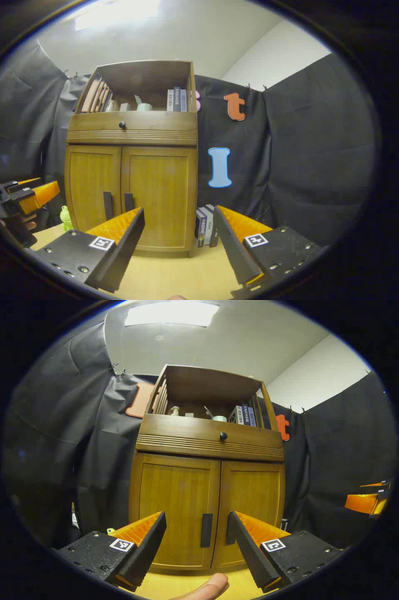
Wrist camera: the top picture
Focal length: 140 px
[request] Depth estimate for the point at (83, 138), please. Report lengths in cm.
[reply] Estimated at 37.7 cm.
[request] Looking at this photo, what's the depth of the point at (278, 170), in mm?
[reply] Roughly 916 mm.
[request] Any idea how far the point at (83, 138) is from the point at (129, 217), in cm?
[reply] Somewhere around 48.6 cm.
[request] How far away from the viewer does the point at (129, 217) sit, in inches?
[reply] Maybe 4.3 in.
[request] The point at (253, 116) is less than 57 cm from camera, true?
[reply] no
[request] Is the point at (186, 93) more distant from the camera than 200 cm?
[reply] no
